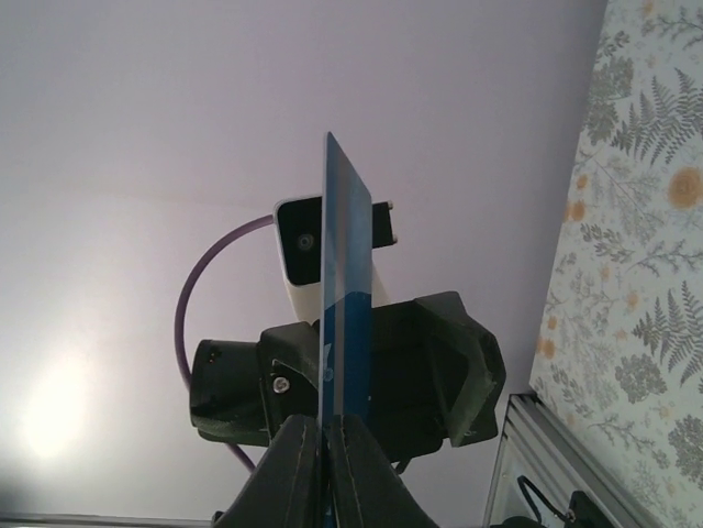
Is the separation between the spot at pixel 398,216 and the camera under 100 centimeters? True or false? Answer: true
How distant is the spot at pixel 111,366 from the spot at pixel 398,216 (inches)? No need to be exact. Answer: about 20 inches
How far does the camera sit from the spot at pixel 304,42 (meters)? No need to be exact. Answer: about 0.63 meters
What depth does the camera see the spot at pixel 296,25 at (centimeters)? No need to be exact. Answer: about 62 centimeters
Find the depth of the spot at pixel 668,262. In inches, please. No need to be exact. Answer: about 20 inches
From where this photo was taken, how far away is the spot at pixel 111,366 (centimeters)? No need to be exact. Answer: about 71 centimeters
